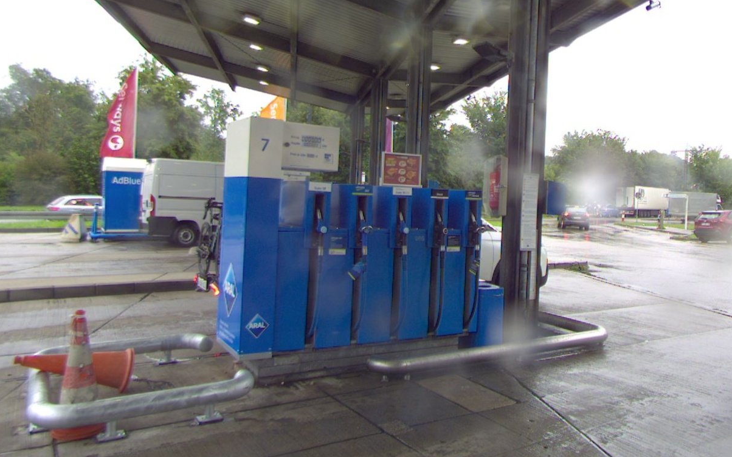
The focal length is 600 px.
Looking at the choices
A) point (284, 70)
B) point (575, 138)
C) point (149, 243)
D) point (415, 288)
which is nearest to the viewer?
point (415, 288)

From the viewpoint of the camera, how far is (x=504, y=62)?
622 cm

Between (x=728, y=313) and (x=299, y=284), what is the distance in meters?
6.04

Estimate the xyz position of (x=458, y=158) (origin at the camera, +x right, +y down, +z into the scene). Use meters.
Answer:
(9.39, -6.78, 59.34)

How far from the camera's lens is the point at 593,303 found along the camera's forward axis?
829 centimetres

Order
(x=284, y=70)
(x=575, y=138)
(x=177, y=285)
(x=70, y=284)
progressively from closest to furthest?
(x=70, y=284), (x=177, y=285), (x=284, y=70), (x=575, y=138)

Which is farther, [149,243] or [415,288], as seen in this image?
[149,243]

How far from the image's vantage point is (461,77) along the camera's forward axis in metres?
18.9

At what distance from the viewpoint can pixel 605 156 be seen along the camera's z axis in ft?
233

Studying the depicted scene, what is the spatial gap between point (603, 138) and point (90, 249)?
7112 cm

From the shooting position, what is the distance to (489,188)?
6262 millimetres

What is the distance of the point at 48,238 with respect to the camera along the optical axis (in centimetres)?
1880

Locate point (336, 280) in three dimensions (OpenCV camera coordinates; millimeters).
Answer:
(-238, 415, 5085)

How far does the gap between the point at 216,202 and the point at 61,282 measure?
5103mm

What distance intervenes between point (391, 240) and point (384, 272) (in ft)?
0.91

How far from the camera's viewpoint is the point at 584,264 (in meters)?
13.4

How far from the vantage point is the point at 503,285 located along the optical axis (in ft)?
20.9

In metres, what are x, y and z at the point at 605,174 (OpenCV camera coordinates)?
(31.12, -6.72, 74.96)

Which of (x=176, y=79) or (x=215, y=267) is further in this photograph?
(x=176, y=79)

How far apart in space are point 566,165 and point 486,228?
69257 mm

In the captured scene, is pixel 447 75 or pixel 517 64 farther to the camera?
pixel 447 75

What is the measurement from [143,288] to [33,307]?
1.67 m

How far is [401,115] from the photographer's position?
468 inches
